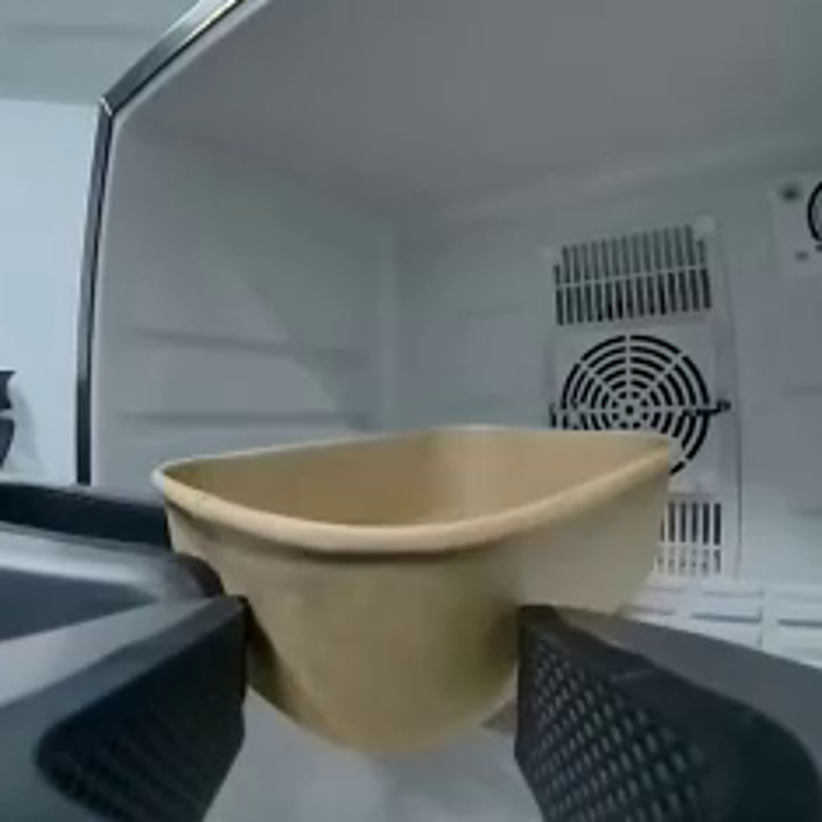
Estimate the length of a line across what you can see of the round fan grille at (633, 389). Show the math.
Real size ≈ 8.0 cm
Endpoints: (571, 370), (711, 414)
Apparent size = √((711 − 571)² + (414 − 370)²) = 147 px
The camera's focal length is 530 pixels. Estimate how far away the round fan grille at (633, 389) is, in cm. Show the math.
Distance from the camera = focal length × real size ÷ apparent size = 530 × 8.0 ÷ 147 = 28.8 cm
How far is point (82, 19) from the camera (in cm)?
218.9
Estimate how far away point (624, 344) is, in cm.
27.8
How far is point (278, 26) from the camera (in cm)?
17.7
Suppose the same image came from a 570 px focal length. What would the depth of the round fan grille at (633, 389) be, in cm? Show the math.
Distance from the camera = focal length × real size ÷ apparent size = 570 × 8.0 ÷ 147 = 31.0 cm
